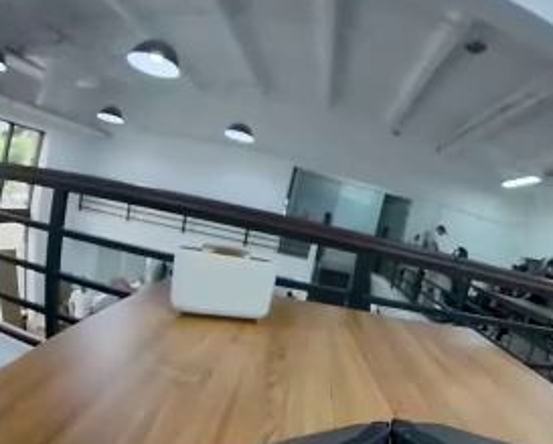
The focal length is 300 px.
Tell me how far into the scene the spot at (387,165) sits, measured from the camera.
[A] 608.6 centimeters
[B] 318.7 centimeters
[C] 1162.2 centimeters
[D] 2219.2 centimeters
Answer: [A] 608.6 centimeters
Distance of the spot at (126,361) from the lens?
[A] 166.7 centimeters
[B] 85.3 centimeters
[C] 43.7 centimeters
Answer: [C] 43.7 centimeters
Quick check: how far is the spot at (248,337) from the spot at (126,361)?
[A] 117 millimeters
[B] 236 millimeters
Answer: [B] 236 millimeters
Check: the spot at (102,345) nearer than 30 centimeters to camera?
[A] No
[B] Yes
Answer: [A] No
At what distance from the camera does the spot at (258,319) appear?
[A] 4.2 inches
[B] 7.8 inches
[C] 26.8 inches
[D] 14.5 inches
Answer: [C] 26.8 inches
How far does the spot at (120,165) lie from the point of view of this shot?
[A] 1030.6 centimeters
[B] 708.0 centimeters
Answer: [B] 708.0 centimeters
